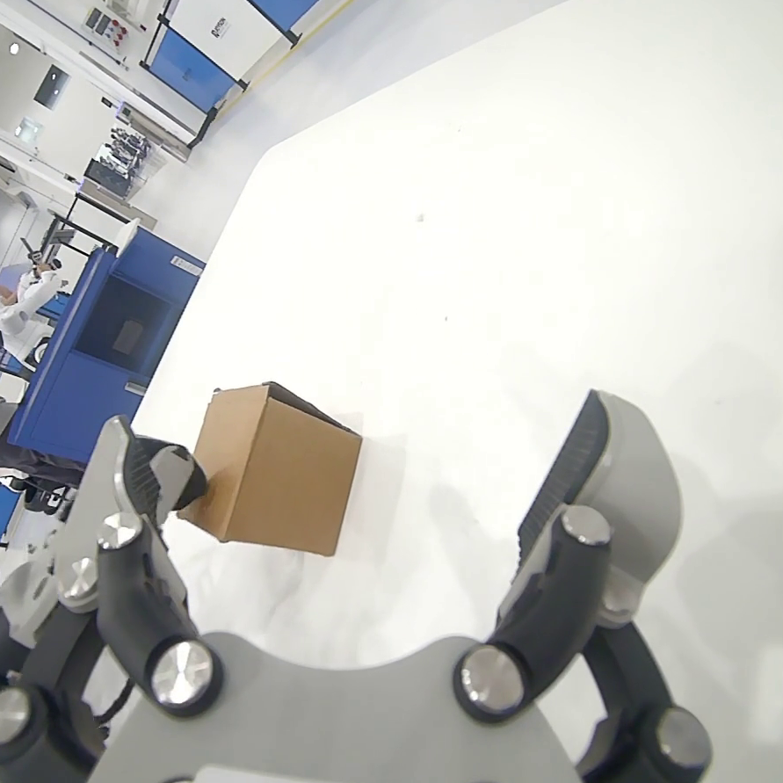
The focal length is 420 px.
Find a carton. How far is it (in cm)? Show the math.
Position in the image: (274, 466)
Endpoints: (254, 543), (291, 393)
Size in the image = √((291 - 254)² + (543 - 393)²) = 154 px
Physical size ≈ 8.9 cm
Distance = focal length × physical size / size in the image = 420 × 8.9 / 154 = 24.3 cm
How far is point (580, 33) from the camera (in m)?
0.275
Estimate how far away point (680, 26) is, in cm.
22.1
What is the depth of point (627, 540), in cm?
7.9
